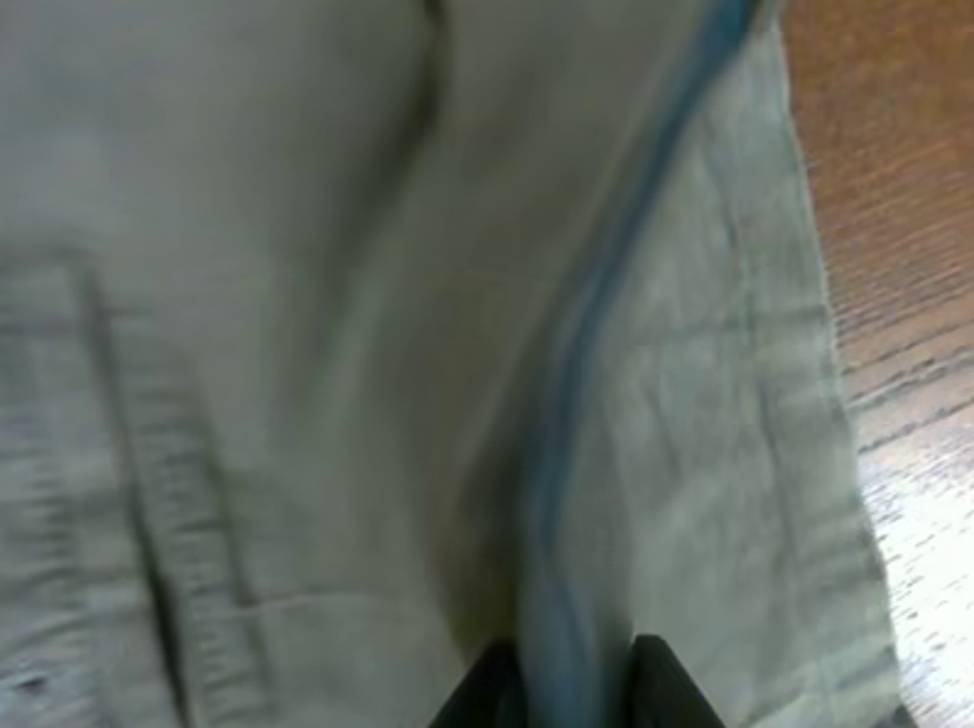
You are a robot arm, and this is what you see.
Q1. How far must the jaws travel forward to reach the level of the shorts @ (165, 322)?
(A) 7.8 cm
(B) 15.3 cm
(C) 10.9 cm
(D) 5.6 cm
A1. A

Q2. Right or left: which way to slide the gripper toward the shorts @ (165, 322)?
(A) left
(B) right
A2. A

